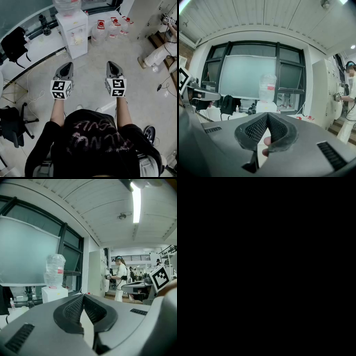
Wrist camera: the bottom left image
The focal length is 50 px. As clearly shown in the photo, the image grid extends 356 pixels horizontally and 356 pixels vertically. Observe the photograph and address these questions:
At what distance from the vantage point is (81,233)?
181.8 cm

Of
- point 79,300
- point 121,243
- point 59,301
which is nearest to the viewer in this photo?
point 59,301

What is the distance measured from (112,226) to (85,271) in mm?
2067

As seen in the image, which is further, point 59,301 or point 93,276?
point 93,276

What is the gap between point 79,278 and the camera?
1878 mm

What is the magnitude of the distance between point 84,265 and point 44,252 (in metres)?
1.285

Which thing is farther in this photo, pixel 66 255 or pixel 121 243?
pixel 121 243

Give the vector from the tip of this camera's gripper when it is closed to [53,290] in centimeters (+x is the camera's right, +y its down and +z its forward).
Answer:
(-42.9, 24.0, 43.3)

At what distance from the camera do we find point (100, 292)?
1.561m

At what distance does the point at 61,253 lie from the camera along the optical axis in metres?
1.208

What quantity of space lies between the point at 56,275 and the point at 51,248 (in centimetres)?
88.7

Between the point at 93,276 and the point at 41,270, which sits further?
the point at 93,276

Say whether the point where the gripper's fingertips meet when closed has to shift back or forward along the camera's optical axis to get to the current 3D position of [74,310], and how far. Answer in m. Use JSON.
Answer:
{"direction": "back", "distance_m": 0.039}

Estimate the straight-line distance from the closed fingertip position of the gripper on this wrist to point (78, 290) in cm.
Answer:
191.0

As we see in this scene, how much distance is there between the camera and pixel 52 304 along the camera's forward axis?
5.4cm

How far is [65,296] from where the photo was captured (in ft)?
2.095

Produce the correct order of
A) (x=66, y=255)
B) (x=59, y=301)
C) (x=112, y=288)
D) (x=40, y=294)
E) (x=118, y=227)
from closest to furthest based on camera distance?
(x=59, y=301)
(x=40, y=294)
(x=66, y=255)
(x=118, y=227)
(x=112, y=288)

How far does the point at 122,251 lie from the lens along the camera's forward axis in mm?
6431

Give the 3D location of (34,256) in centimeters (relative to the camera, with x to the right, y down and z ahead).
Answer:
(-106.8, -23.2, 72.7)

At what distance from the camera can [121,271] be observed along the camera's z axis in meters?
1.284

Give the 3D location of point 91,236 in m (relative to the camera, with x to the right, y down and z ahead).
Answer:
(0.163, -1.362, 2.089)

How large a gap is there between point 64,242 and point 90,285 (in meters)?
1.540

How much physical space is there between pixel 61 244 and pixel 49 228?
58.5 cm

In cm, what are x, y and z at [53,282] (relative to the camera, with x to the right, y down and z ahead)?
(-43.3, 18.8, 54.6)

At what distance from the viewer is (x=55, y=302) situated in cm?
6.2

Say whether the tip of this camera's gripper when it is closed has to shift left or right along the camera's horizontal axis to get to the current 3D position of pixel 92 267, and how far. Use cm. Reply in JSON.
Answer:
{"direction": "right", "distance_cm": 14.5}

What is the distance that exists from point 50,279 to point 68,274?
874mm
